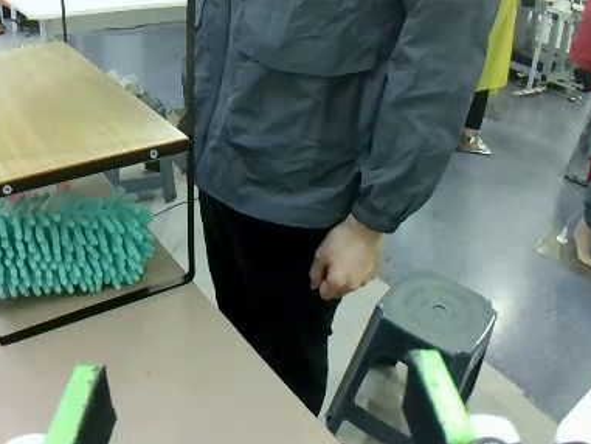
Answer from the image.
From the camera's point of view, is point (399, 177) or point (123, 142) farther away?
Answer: point (399, 177)
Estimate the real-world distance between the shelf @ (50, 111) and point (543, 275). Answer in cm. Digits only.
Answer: 210.6
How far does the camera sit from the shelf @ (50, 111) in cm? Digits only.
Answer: 51.1
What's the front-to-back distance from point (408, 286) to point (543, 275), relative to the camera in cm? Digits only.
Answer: 83.0
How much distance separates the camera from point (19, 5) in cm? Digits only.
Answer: 172.0
